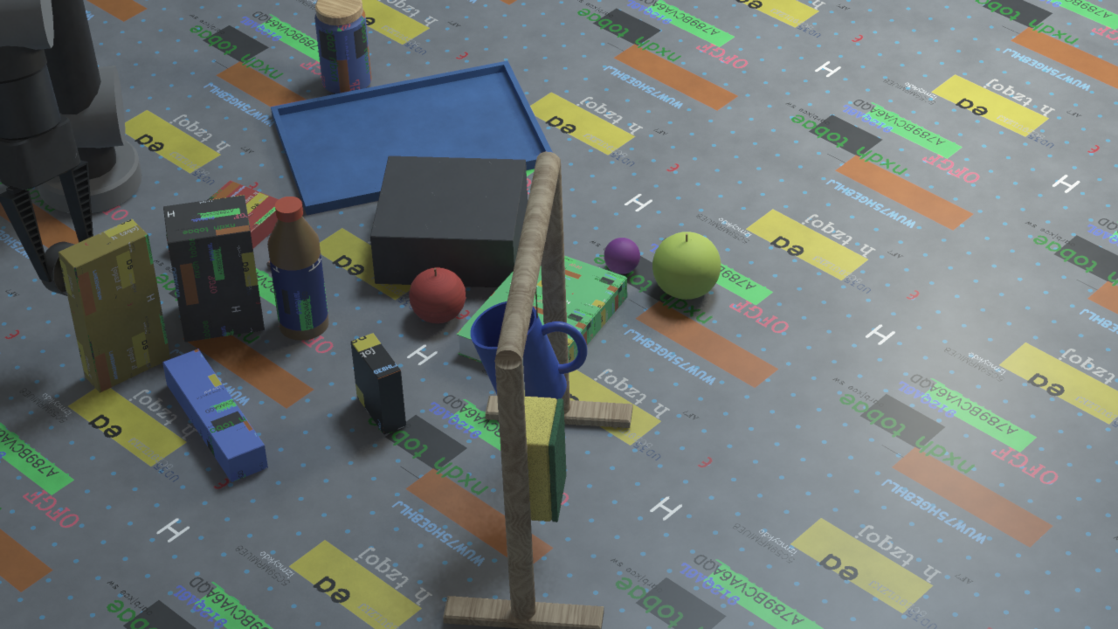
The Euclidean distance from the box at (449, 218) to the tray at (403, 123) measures 1.0 feet.
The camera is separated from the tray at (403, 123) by 10.3 feet.
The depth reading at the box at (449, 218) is 9.4 feet.
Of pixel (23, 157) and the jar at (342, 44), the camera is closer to pixel (23, 157).
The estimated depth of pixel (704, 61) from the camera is 10.6 feet.
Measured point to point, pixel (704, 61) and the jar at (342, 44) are 1.6 feet apart.
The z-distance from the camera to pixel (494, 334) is 8.3 feet.
